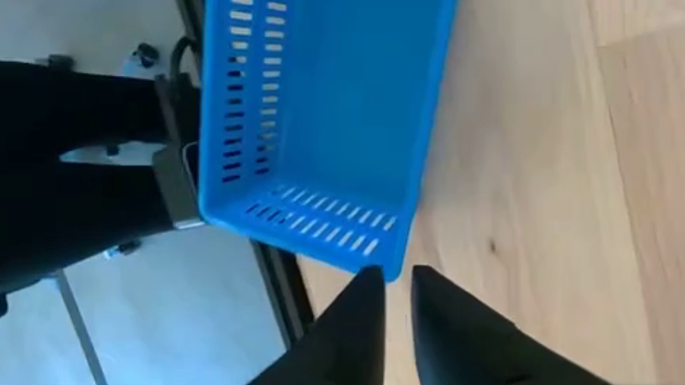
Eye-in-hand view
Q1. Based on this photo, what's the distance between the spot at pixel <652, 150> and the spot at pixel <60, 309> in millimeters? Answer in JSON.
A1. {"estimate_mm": 1308}

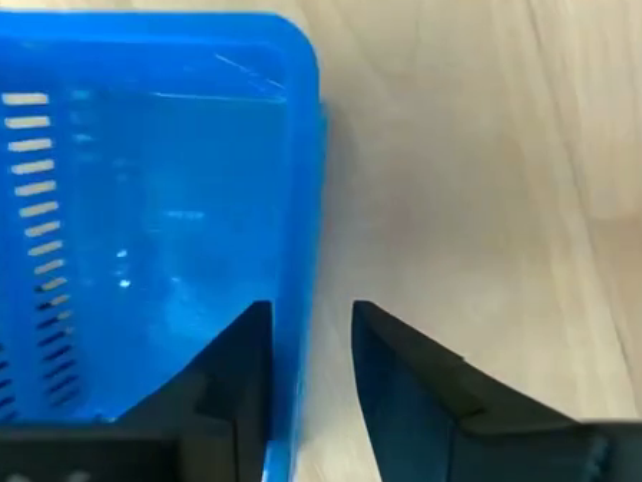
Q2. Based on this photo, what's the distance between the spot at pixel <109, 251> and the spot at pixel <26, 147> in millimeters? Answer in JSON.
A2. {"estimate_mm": 46}

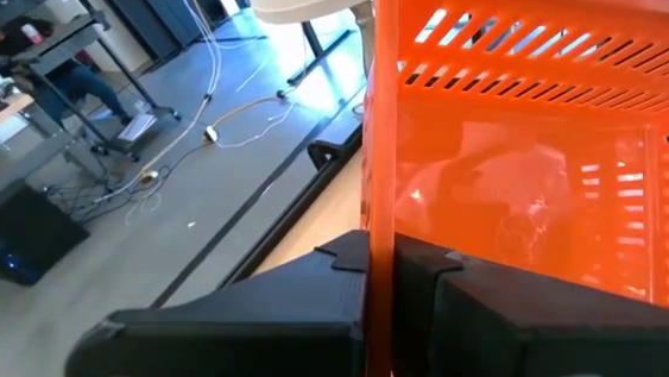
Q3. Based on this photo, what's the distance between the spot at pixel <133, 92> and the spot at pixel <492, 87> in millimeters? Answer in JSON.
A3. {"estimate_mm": 4224}

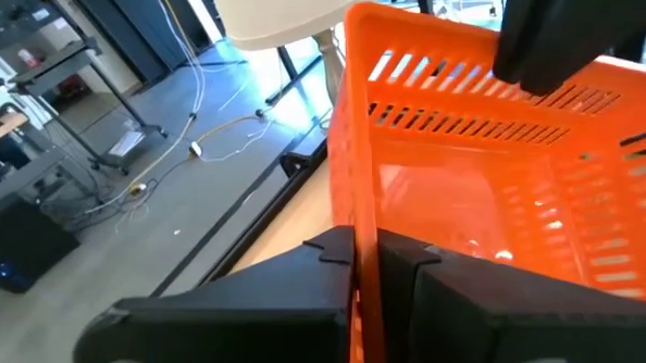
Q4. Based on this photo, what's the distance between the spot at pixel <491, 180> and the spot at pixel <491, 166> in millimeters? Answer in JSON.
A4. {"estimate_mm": 10}

